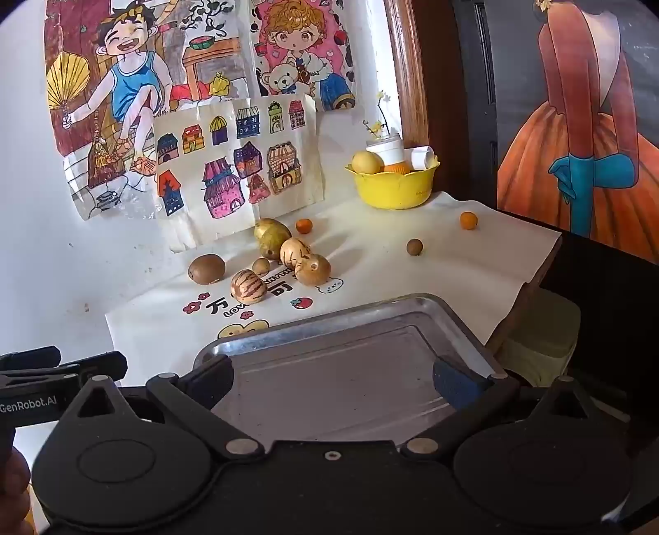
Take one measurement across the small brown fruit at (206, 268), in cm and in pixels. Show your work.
Physical span ~ 4.9 cm
Edge pixels: (203, 255), (210, 284)
Span in the image = sqrt((210 - 203)**2 + (284 - 255)**2) = 30 px
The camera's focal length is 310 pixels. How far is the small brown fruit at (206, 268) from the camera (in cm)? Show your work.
Depth = focal length * physical span / span in the image = 310 * 4.9 / 30 = 50.6 cm
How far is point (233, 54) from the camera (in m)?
0.436
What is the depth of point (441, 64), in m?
0.594
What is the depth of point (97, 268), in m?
0.430
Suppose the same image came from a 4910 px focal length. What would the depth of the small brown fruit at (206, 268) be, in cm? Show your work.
Depth = focal length * physical span / span in the image = 4910 * 4.9 / 30 = 802.0 cm
